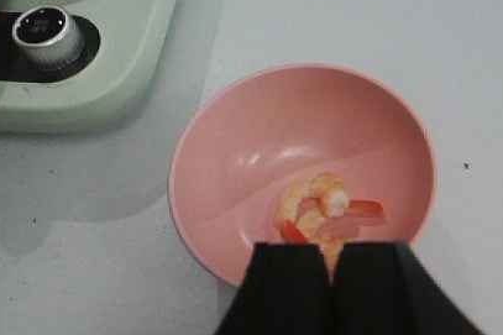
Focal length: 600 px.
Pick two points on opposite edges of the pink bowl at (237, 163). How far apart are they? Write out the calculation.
Physical span ≈ 13.1 cm
Edges: (170, 189), (433, 152)
Apparent span = √((433 − 170)² + (189 − 152)²) = 266 px
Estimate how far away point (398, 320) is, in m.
0.091
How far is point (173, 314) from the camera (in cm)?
32.0
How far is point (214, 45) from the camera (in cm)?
42.0
